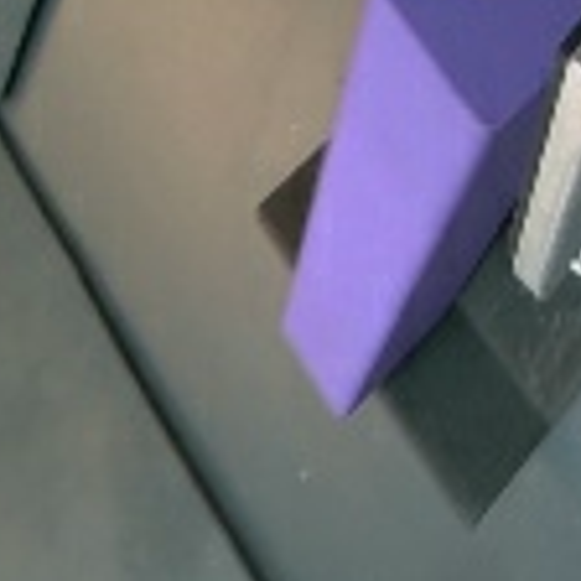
Quick one: depth of pixel (313, 438), in inches?

14.4

How far from the camera would you say pixel (204, 277) is, in inches?

15.3

From the camera, how far is pixel (178, 236), in inches?

15.5

how about pixel (417, 313), is it farther than 14 inches from the camera

No.

Find the depth of pixel (85, 158). Report lengths in inches.

16.7

Out of pixel (495, 490) and pixel (189, 407), which one is the farther away?

pixel (189, 407)

